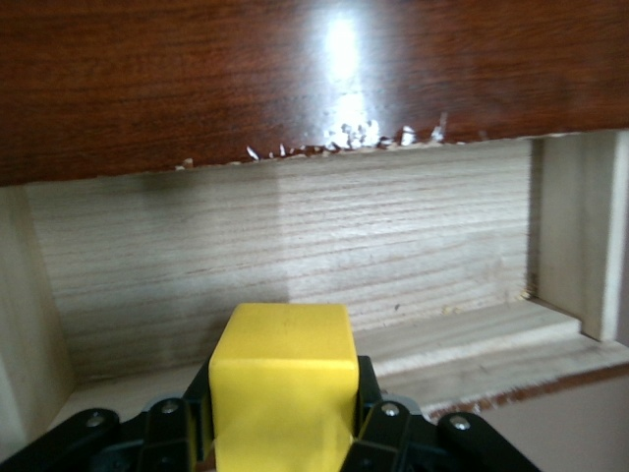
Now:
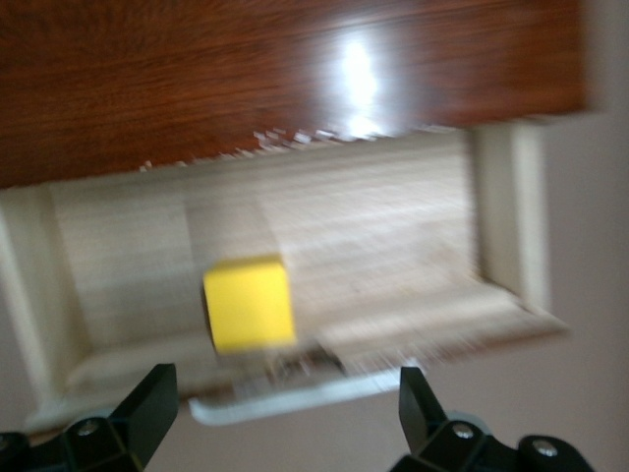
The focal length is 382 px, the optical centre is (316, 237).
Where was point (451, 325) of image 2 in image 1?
[518, 358]
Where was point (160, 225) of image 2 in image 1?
[169, 230]
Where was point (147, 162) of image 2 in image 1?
[188, 159]
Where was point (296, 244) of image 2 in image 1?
[334, 255]
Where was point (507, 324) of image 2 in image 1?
[583, 359]
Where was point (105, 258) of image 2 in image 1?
[96, 269]
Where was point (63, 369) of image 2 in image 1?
[43, 418]
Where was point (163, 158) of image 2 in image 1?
[210, 154]
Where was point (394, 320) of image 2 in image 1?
[450, 348]
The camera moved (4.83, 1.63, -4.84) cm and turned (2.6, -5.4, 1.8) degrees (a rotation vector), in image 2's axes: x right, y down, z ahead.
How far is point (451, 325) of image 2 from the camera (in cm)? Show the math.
In image 1: (518, 358)
Lens distortion: small
Corrected for the turn = (518, 358) rotated by (-2.6, 5.4, -1.8) degrees = (575, 378)
Parallax in x = 575 - 451 = 124 px
Pixels from centre = 575 - 316 = 259 px
Depth = (focal length * move right - pixels from centre * move ahead) / parallax = (382 * 4.83 - 259 * (-4.84)) / 124 = (1845.06 - (-1253.56)) / 124 = 3098.62 / 124 = 25.0 cm
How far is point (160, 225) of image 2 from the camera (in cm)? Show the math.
In image 1: (169, 230)
Lens distortion: small
Corrected for the turn = (169, 230) rotated by (-2.6, 5.4, -1.8) degrees = (209, 251)
Parallax in x = 209 - 160 = 49 px
Pixels from centre = 209 - 316 = -107 px
Depth = (focal length * move right - pixels from centre * move ahead) / parallax = (382 * 4.83 - (-107) * (-4.84)) / 49 = (1845.06 - 517.88) / 49 = 1327.18 / 49 = 27.1 cm
